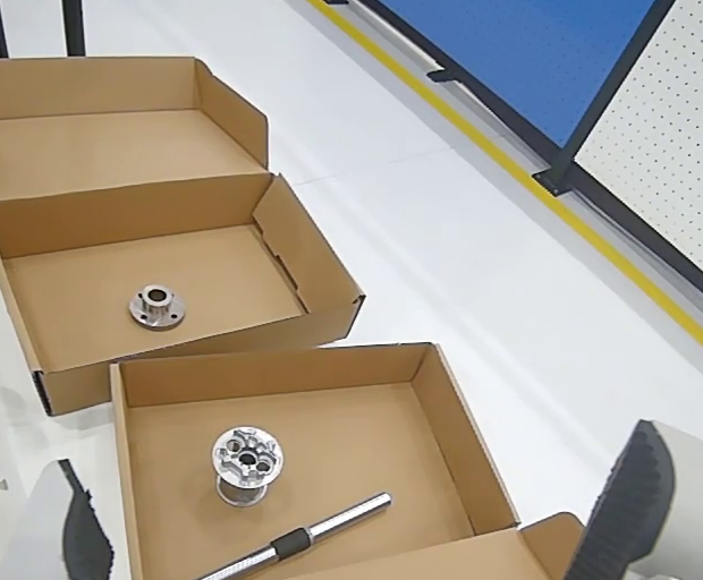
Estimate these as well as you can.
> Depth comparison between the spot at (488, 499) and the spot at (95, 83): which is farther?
The spot at (95, 83), by depth.
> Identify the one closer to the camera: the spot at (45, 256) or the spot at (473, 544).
The spot at (473, 544) is closer.
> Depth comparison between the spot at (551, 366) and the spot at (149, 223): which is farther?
the spot at (551, 366)
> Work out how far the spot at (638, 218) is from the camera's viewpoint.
Looks like 1.831 metres.
